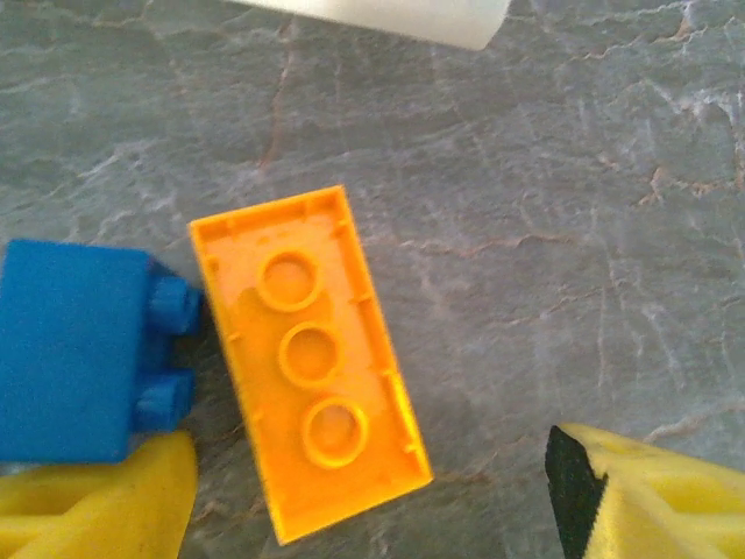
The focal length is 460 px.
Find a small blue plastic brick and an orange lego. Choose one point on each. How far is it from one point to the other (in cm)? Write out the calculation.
Small blue plastic brick: pixel (91, 315), depth ≈ 6.6 cm
Orange lego: pixel (327, 410), depth ≈ 9.3 cm
Difference across the image ≈ 3.9 cm
Depth difference = 9.3 − 6.6 = 2.7 cm
Total distance = √(difference across the image² + depth difference²) = √(3.9² + 2.7²) = 4.7 cm
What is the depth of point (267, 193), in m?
0.11
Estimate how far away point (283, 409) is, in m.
0.09
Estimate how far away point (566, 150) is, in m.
0.12
